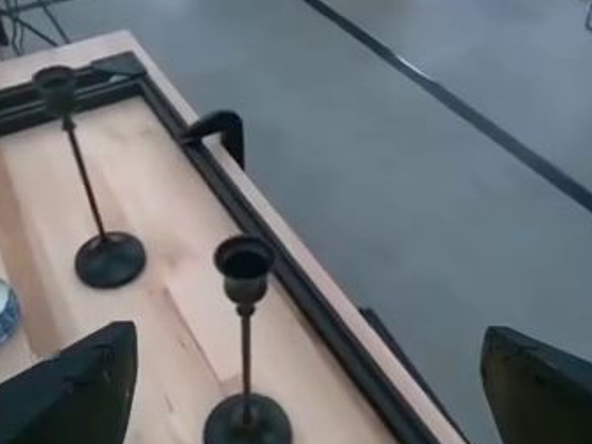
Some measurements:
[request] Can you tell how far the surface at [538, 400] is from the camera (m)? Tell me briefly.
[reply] 0.09m.
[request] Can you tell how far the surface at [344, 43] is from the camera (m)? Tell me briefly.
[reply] 2.52m.
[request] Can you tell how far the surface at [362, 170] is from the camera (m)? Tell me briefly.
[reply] 1.93m.
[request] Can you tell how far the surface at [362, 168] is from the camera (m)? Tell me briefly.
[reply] 1.94m.
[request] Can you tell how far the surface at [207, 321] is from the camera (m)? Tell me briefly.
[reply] 0.50m.
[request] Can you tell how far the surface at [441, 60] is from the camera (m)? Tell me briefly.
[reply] 2.45m.
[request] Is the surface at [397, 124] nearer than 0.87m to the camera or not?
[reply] nope
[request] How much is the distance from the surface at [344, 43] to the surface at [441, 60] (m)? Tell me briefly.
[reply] Roughly 0.41m in a straight line.
